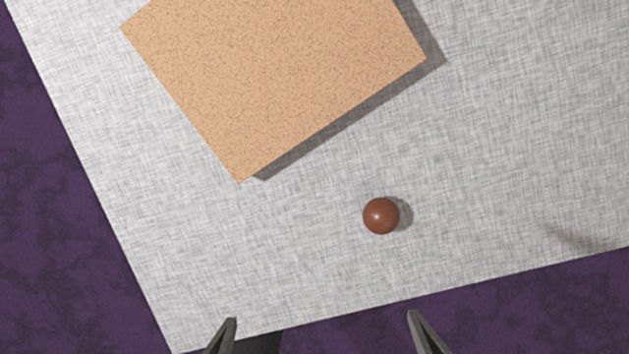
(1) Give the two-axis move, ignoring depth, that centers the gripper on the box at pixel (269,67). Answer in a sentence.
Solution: Getting the TCP in line with the box takes 4.2 cm to the left and 7.7 cm up.
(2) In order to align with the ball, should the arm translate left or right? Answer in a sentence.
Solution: The ball lies to the gripper's right.
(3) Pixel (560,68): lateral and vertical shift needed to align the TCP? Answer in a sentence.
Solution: The alignment correction needed for pixel (560,68) in the end effector's frame is 23.9 cm to the right and 7.5 cm up.
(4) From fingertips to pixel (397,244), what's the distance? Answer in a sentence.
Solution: The gap from the gripper tips to pixel (397,244) is around 34.4 cm.
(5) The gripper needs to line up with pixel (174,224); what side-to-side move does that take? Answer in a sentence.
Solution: The TCP must translate sideways to align with pixel (174,224), by 15.8 cm to the left.
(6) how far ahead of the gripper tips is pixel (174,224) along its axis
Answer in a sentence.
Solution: The gripper's remaining advance to be level with pixel (174,224) is 32.5 cm.
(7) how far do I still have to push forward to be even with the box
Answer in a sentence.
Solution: Counting only the direction the gripper points, the box is ahead of the jaw tips by 27.6 cm.
